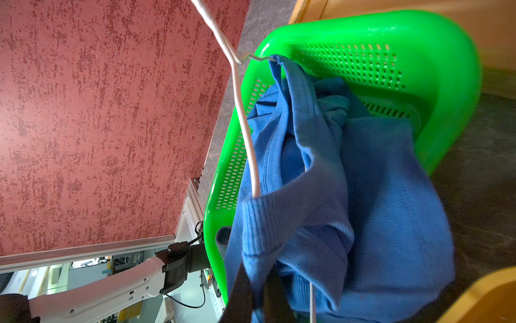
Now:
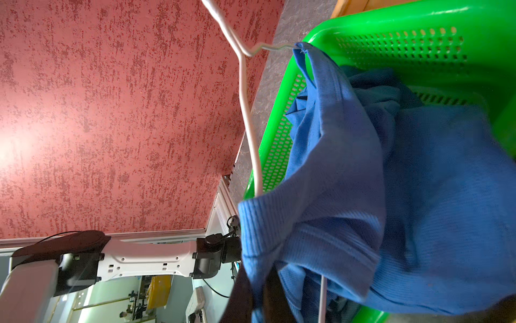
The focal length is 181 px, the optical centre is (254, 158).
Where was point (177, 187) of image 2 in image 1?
[141, 193]
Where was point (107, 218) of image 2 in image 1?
[56, 232]
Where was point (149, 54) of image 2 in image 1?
[100, 48]
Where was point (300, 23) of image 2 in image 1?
[264, 25]
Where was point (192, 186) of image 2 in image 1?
[158, 191]
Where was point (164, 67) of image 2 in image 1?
[118, 63]
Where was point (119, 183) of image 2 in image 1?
[69, 192]
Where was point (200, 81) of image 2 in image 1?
[162, 80]
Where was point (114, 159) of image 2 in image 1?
[61, 165]
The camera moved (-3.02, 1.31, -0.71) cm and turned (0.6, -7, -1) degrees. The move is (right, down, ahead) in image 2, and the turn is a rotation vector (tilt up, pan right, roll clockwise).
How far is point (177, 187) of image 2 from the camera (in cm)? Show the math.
In image 1: (141, 193)
Lens distortion: small
Without the rotation = (141, 193) rotated by (-0.6, 7, 1) degrees = (169, 191)
Disparity in x = 169 - 177 = -8 px, too small to triangulate
Estimated depth ≈ 72.7 cm
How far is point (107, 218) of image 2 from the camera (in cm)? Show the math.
In image 1: (56, 232)
Lens distortion: small
Without the rotation = (56, 232) rotated by (-0.6, 7, 1) degrees = (97, 223)
Disparity in x = 97 - 107 = -10 px
Pixels from centre = 97 - 254 = -157 px
Depth = (focal length * move right - pixels from centre * move ahead) / disparity = (181 * (-3.02) - (-157) * (-0.71)) / (-10) = (-546.62 - 111.47) / (-10) = -658.09 / (-10) = 65.8 cm
